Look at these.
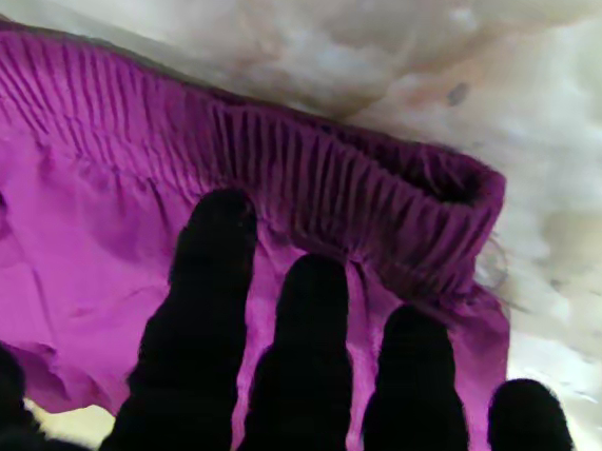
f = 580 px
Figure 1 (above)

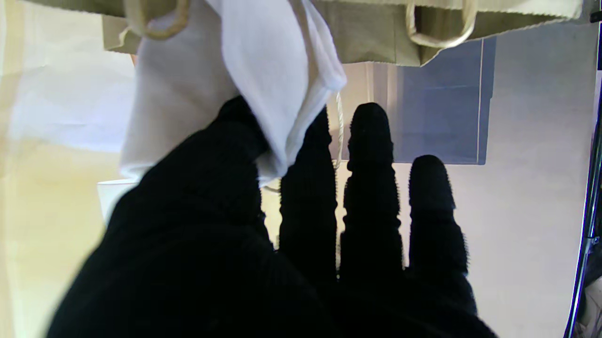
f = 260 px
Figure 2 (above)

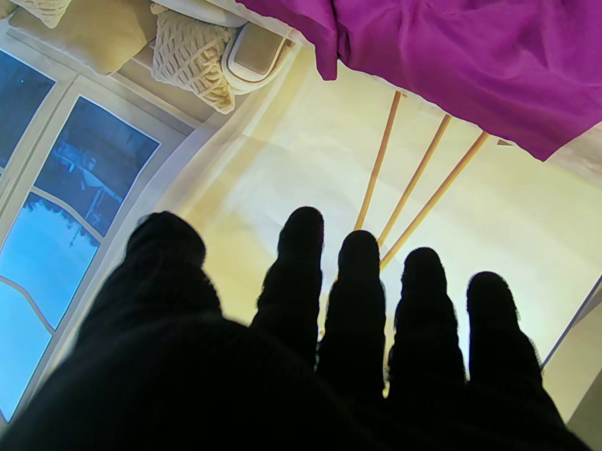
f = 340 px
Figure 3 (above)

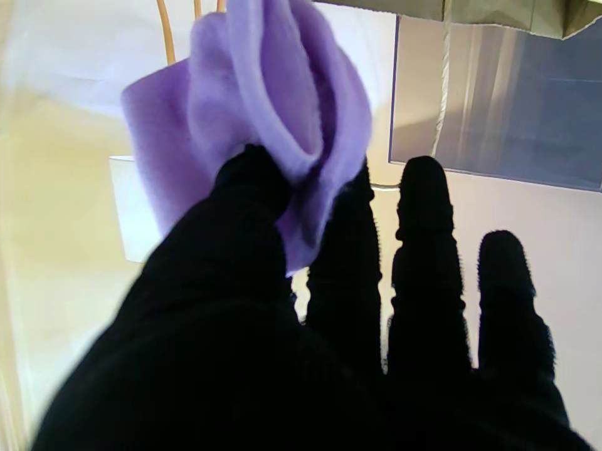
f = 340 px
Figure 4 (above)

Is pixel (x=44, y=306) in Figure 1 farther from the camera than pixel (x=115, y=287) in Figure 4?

no

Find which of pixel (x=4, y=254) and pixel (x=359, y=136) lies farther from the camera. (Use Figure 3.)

pixel (x=4, y=254)

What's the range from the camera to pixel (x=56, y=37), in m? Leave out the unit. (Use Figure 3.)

0.805

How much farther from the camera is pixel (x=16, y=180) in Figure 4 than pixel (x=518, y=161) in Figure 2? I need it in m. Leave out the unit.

0.096

